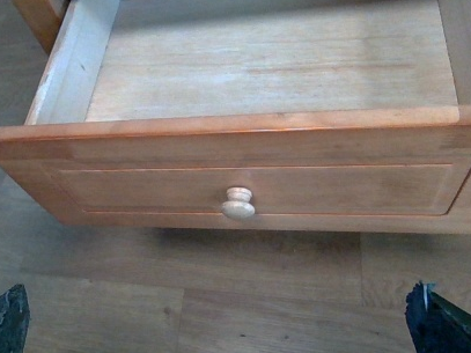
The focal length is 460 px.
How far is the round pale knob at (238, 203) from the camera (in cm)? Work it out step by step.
Physical span ≈ 2.2 cm
Endpoints: (238, 188), (238, 219)
Span in pixels = 219 − 188 = 31 px
Distance = focal length × physical span / span in pixels = 460 × 2.2 / 31 = 32.6 cm
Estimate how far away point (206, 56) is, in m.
0.464
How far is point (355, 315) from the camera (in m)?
0.589
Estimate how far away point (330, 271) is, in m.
0.624
